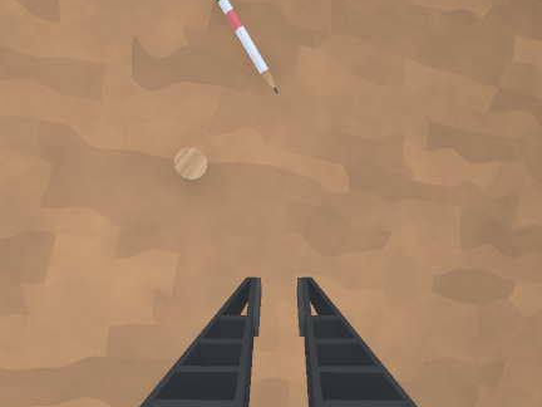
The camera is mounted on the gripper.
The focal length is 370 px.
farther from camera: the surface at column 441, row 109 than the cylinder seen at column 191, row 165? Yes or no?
Yes.
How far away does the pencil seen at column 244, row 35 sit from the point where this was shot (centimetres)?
36 centimetres.
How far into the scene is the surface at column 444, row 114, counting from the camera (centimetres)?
42 centimetres.
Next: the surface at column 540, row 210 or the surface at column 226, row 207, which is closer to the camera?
The surface at column 226, row 207.
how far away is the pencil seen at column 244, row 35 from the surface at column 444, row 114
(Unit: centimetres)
24 centimetres.
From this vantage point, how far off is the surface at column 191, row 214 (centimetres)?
35 centimetres.
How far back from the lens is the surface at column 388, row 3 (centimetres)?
41 centimetres.
